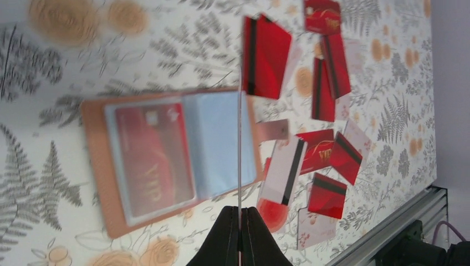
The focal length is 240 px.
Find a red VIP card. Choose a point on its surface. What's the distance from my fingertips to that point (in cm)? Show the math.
Where the fingertips would meet: at (240, 219), depth ≈ 9.5 cm
Red VIP card: at (318, 139), depth ≈ 33.4 cm
Ahead = object depth - fingertip depth = 33.4 - 9.5 = 23.9 cm
Right of the fingertips ≈ 11.4 cm
Down from the fingertips ≈ -2.4 cm
Total distance = sqrt(ahead^2 + right^2 + down^2) = sqrt(23.9^2 + 11.4^2 + (-2.4)^2) = 26.6 cm
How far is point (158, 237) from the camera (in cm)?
20.7
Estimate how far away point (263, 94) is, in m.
0.270
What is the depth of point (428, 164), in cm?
59.1
